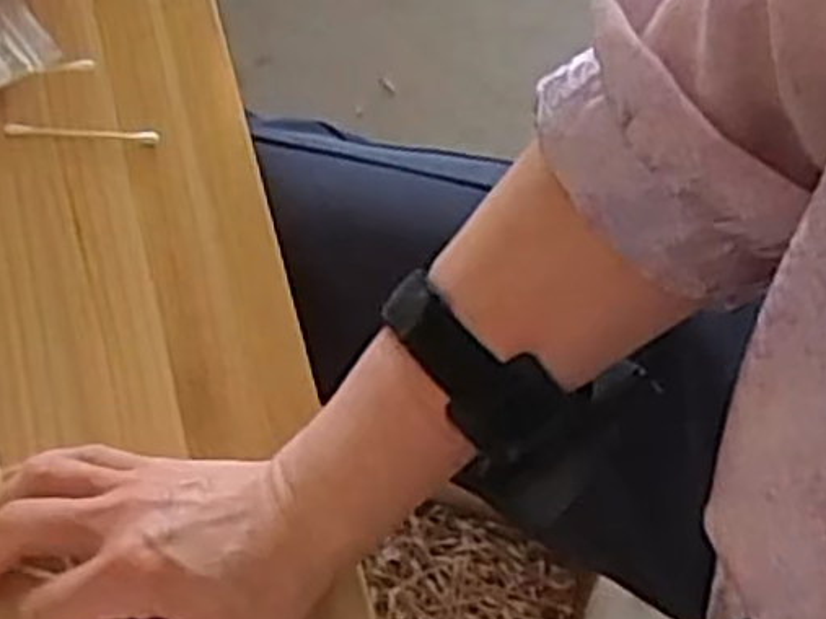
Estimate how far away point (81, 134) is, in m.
0.537
